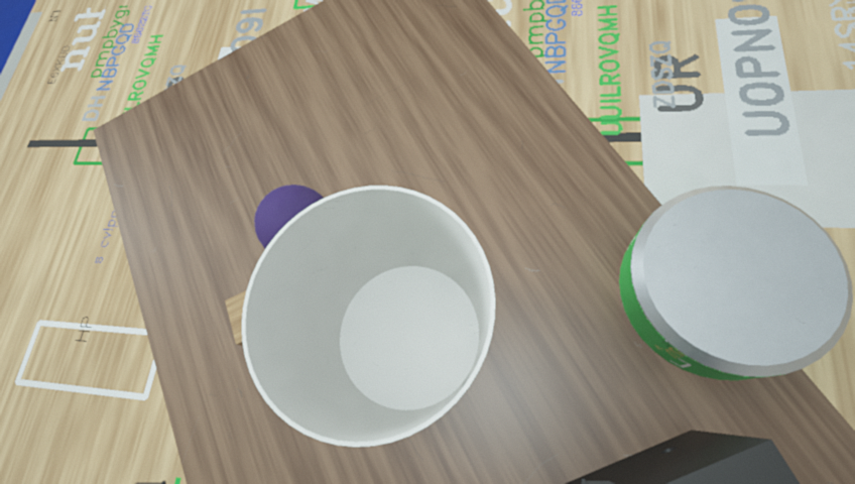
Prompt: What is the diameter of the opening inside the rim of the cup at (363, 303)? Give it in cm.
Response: 9.4cm

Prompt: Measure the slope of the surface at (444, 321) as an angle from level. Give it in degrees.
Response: 0 deg

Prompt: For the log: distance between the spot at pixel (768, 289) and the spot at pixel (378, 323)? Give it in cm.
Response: 17.8cm

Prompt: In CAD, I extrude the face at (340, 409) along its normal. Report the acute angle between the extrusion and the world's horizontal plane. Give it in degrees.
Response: 8 deg

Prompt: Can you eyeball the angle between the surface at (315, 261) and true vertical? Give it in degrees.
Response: 7 deg

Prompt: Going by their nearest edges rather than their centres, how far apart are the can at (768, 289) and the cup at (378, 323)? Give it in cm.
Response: 6.6cm

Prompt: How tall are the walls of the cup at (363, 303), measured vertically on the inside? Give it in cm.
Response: 7.6cm

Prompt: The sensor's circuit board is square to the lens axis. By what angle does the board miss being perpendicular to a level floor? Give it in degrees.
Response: 68 deg

